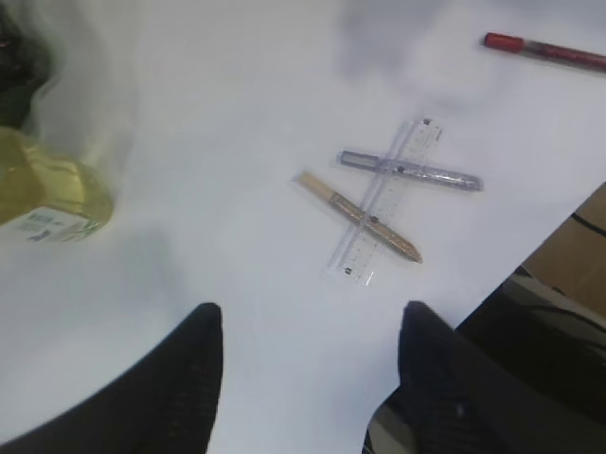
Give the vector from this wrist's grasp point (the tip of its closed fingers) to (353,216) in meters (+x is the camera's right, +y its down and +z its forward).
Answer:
(0.042, -0.028, 0.285)

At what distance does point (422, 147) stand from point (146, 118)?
0.809 feet

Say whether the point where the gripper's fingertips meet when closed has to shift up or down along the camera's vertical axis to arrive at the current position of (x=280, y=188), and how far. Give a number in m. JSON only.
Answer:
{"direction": "up", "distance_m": 0.052}

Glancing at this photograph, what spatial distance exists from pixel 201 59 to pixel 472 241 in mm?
294

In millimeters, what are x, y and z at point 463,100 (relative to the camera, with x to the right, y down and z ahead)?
(147, -102, 431)

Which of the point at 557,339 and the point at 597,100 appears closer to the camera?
the point at 597,100

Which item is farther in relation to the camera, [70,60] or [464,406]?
[70,60]

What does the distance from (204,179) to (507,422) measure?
1.198 feet

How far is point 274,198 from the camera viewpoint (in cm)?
41.1

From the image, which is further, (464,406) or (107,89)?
(107,89)

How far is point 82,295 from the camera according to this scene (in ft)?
1.288

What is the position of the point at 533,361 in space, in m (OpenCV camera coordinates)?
(0.307, 0.201, 0.628)

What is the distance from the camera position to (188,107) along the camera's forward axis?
417 millimetres

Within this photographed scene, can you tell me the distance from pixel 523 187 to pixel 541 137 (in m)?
0.050

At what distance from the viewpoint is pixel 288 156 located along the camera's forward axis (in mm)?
417

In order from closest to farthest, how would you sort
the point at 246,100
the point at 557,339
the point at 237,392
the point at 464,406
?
the point at 464,406
the point at 237,392
the point at 246,100
the point at 557,339

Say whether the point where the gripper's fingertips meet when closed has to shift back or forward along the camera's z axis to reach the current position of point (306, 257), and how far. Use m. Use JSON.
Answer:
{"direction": "forward", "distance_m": 0.286}

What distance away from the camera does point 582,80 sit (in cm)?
43.9

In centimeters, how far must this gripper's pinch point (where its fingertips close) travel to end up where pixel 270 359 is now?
29.1

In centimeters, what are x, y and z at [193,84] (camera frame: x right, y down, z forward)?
(-9.8, -11.4, 42.0)

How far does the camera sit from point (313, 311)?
15.81 inches

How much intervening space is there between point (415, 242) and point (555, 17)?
10.03 inches

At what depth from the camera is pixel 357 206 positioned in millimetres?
409

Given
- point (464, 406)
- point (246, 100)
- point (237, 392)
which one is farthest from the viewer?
point (246, 100)

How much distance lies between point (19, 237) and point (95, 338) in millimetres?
122

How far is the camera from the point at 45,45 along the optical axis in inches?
14.46

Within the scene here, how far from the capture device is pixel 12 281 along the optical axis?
0.391m
